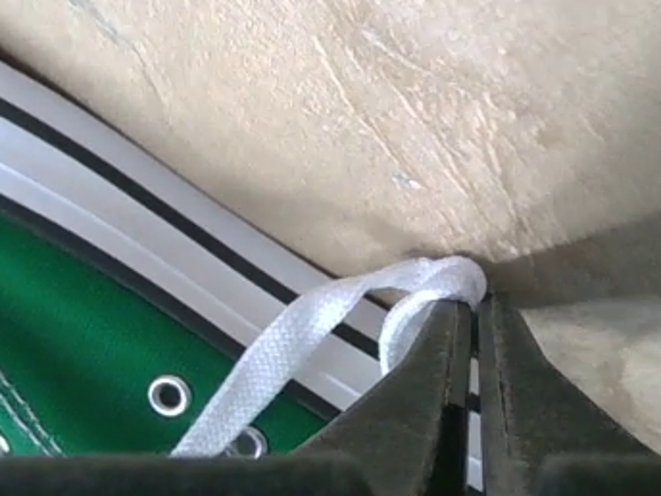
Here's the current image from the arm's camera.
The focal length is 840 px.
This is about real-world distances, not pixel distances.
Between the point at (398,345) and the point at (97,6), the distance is 7.9 cm.
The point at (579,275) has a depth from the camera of 12.8 cm.
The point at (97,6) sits 14.7 cm from the camera.
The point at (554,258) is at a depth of 12.8 cm.
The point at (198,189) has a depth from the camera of 18.6 cm.
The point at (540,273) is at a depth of 13.4 cm.
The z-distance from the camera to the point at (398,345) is 16.1 cm.
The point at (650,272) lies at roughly 11.7 cm from the camera.
